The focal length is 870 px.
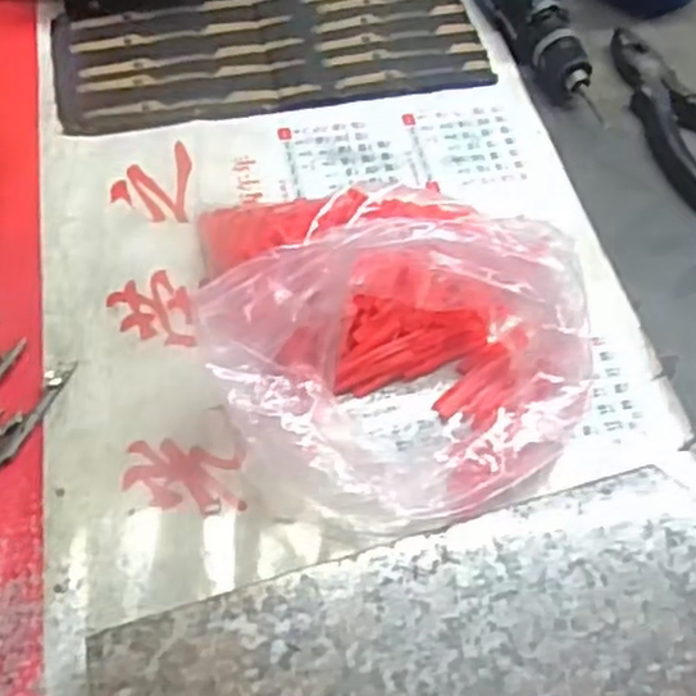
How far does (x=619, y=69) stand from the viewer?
514mm

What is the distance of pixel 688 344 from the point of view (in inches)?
16.30

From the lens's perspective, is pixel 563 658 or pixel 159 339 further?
pixel 159 339

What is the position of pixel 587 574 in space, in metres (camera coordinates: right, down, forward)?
(0.088, 0.083, 0.323)

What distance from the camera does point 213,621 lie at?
31.1 cm

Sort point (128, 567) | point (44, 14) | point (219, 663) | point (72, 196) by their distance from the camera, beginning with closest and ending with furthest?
point (219, 663), point (128, 567), point (72, 196), point (44, 14)

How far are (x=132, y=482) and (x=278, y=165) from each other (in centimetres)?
19.1

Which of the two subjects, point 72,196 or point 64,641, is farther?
point 72,196

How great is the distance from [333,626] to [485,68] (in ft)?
1.118

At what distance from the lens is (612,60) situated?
0.522m

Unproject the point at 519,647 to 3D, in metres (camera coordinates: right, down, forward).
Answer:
(0.060, 0.104, 0.308)

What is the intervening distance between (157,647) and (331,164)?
266 millimetres

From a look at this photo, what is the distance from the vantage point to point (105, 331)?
0.404m

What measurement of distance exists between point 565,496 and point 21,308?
25.7cm

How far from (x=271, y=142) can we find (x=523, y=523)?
0.823 ft

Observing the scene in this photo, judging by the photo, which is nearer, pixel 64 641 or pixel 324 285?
pixel 64 641

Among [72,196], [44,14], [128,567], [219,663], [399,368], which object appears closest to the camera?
[219,663]

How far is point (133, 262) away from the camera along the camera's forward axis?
42.7cm

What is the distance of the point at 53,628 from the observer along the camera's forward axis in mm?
328

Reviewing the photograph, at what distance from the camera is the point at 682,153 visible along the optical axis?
47.3 cm

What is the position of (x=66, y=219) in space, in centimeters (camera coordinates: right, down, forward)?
(-14.1, -6.4, 43.7)

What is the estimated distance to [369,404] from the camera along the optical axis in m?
0.391

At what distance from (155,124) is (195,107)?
24 mm
